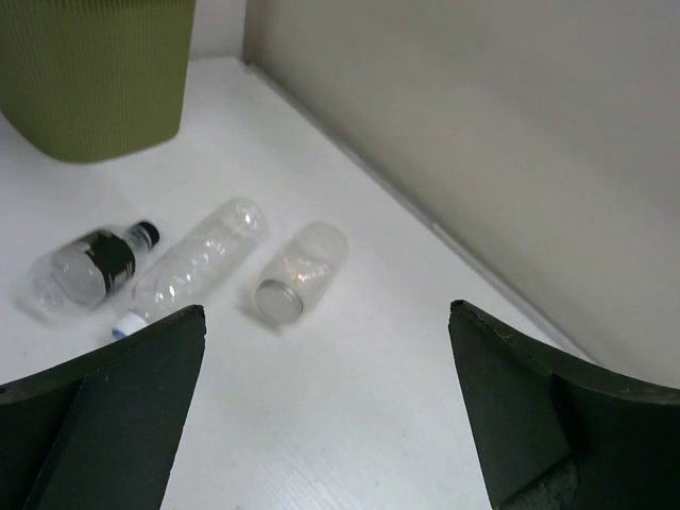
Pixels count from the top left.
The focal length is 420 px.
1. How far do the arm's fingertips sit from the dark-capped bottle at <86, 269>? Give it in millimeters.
The dark-capped bottle at <86, 269> is 325 millimeters away.
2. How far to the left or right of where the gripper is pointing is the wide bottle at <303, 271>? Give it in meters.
Something like 0.036 meters to the left.
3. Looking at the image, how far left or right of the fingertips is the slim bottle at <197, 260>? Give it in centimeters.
Best guess: 14.7 centimeters to the left.
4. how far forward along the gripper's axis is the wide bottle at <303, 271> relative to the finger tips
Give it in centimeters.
20.2 centimeters from the fingertips.
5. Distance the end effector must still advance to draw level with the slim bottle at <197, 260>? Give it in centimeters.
Approximately 20.2 centimeters.
